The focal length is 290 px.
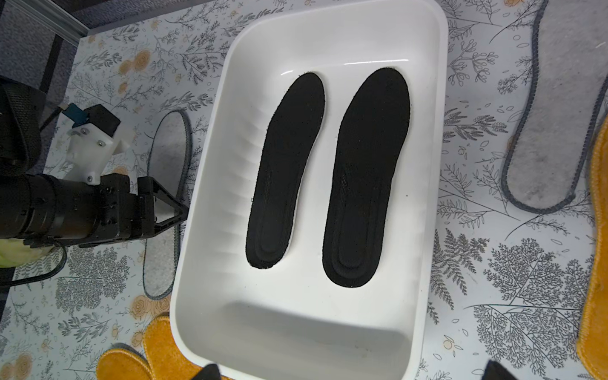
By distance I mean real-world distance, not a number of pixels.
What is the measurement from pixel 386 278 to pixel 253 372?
0.483 feet

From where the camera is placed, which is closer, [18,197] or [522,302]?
[522,302]

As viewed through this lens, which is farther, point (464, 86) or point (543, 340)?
point (464, 86)

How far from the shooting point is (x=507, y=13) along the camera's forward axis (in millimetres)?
300

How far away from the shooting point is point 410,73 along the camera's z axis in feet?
1.064

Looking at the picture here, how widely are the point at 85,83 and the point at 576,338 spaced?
825 millimetres

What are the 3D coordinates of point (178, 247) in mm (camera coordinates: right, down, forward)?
(-167, 76, 418)

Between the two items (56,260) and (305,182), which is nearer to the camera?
(305,182)

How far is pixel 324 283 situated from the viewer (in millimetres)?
307

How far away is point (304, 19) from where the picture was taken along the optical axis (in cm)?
33.5

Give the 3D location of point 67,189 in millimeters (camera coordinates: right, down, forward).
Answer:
(-224, 2, 317)

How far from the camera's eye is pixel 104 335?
43.6 centimetres

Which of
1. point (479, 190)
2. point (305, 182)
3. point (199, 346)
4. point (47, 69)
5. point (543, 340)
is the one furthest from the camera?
point (47, 69)

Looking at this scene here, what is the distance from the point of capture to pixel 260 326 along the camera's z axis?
1.065 ft

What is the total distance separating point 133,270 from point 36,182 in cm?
18.3

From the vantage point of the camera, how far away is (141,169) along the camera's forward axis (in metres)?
0.498

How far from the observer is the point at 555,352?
0.656 feet

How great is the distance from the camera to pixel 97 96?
606mm

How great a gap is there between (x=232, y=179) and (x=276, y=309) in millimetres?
150

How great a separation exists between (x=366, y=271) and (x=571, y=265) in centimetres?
18.1

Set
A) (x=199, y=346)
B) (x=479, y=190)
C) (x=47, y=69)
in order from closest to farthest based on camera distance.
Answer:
(x=479, y=190)
(x=199, y=346)
(x=47, y=69)

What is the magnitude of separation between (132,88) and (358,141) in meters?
0.442

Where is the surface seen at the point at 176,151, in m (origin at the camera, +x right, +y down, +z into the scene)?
(-0.183, -0.050, 0.465)
